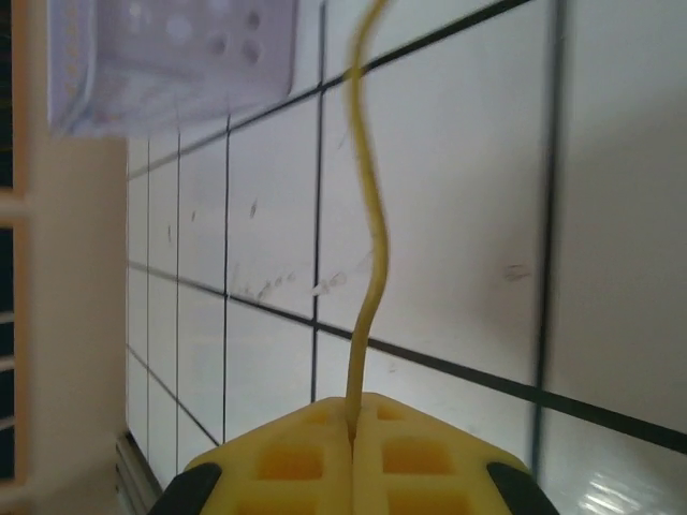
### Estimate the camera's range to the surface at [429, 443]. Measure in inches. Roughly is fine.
3 in.

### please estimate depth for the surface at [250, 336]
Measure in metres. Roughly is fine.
0.23 m.

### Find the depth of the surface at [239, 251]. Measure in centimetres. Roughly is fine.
24 cm.

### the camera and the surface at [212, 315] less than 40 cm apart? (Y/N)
Y.

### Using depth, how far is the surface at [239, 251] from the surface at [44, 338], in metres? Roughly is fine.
0.43 m.

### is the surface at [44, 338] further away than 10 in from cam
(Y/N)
Y.

